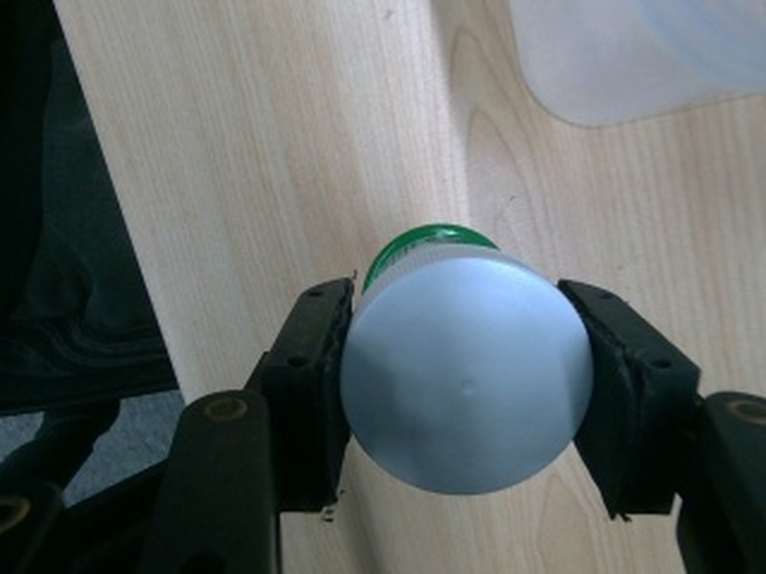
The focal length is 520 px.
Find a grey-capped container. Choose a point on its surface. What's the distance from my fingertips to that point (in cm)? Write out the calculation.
Where the fingertips would meet: pixel (449, 316), depth ≈ 11.2 cm
Grey-capped container: pixel (465, 369), depth ≈ 8.1 cm
Forward = object depth - fingertip depth = 8.1 - 11.2 = -3.1 cm
Right of the fingertips ≈ 0.0 cm
Down from the fingertips ≈ 0.6 cm
Straight-line distance = sqrt(forward^2 + right^2 + down^2) = sqrt((-3.1)^2 + 0.0^2 + 0.6^2) = 3.2 cm
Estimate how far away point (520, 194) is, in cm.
19.2
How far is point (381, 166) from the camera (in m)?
0.19
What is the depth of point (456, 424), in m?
0.08
